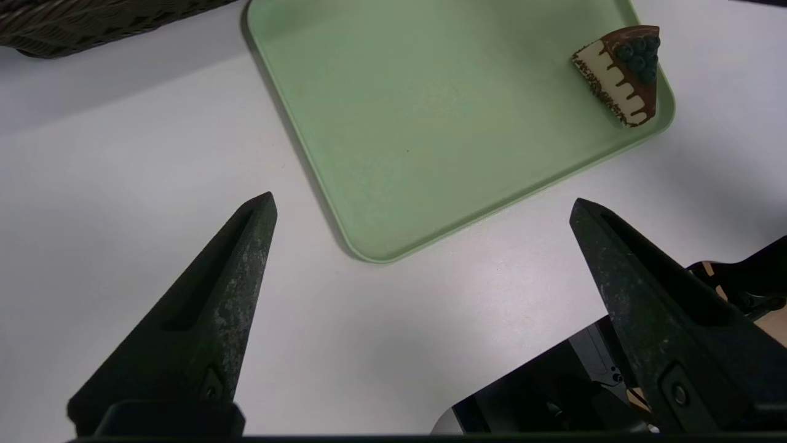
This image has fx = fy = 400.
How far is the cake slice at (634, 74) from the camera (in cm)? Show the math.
True size ≈ 8.5 cm
Opposite edges: (609, 33), (656, 110)
Size in the image = √((656 − 609)² + (110 − 33)²) = 90 px
Depth = focal length × true size ÷ size in the image = 400 × 8.5 ÷ 90 = 37.8 cm
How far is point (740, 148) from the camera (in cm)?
44.1
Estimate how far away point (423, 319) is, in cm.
36.0
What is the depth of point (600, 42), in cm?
37.2
